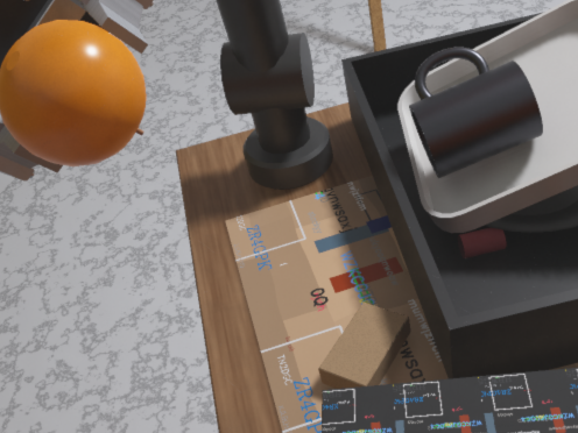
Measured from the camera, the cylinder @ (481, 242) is 60.0 centimeters away.
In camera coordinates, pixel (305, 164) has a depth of 72.9 centimeters.
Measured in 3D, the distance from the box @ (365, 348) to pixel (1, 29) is 33.2 centimeters.
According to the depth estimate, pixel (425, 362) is 54.3 centimeters from the camera.
